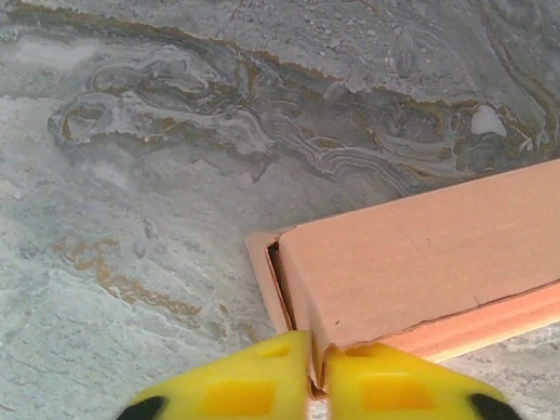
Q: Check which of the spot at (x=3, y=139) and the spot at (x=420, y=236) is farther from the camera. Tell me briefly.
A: The spot at (x=3, y=139) is farther.
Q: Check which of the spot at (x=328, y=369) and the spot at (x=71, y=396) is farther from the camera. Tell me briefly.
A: The spot at (x=71, y=396) is farther.
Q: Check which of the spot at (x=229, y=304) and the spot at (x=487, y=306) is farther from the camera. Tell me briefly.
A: The spot at (x=229, y=304) is farther.
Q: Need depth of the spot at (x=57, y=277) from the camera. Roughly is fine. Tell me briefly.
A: Estimated at 20 cm.
